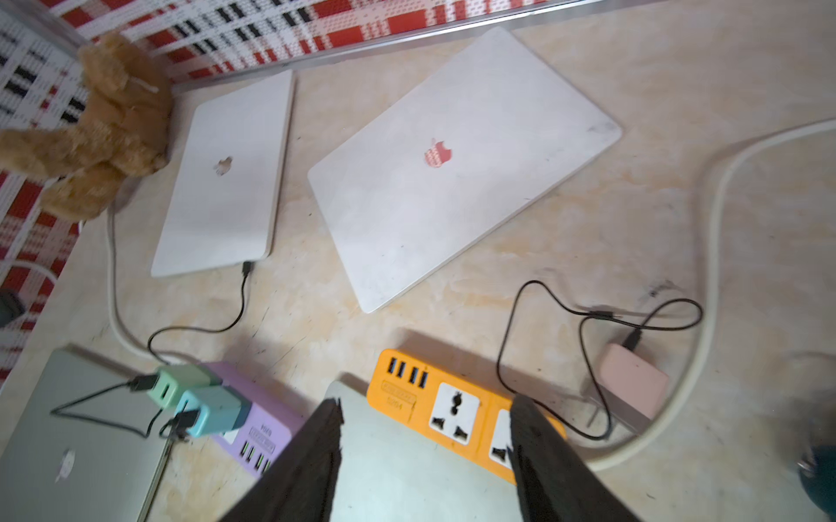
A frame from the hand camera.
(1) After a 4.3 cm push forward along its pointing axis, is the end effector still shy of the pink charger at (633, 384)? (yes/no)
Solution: Yes
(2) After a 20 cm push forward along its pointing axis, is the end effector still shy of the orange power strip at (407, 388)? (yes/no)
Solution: No
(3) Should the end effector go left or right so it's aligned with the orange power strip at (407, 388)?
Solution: Left
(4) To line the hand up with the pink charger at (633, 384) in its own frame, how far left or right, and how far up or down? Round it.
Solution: Right 15 cm; down 8 cm
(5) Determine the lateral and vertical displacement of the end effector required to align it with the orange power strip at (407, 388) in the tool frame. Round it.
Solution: Left 1 cm; down 12 cm
